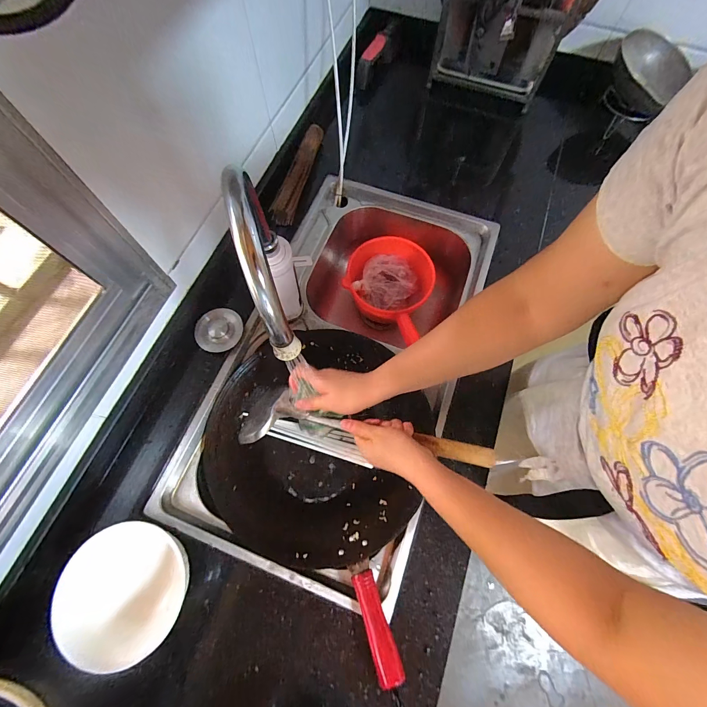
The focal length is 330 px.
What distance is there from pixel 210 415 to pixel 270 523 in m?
0.206

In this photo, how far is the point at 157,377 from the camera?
1.779ft

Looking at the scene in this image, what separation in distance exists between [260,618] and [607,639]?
1.334 feet

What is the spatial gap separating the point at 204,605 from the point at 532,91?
1188 mm

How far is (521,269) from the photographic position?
1.208ft

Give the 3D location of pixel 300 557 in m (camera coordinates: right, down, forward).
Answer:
(-0.079, 0.303, 0.486)

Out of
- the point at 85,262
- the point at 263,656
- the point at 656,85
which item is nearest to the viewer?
the point at 85,262

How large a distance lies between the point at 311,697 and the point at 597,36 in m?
1.356

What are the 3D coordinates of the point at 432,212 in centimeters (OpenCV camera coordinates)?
(17.1, -30.6, 70.9)

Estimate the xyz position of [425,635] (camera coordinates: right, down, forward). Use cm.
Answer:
(9.9, 38.7, 44.8)

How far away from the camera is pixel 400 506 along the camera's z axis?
52.2 cm

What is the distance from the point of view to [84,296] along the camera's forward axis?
1.734ft

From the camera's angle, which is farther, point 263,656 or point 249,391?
point 249,391

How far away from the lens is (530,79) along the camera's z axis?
746mm

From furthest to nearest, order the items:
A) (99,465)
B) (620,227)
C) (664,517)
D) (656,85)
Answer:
(656,85), (99,465), (620,227), (664,517)

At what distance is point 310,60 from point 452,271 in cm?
56.5

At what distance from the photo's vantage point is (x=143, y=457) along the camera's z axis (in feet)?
1.719

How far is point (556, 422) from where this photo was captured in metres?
0.452

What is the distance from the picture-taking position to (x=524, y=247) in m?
0.669

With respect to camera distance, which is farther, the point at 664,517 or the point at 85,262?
the point at 85,262

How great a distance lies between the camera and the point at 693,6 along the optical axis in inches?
29.25

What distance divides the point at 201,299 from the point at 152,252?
121 millimetres

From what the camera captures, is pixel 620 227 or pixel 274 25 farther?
pixel 274 25
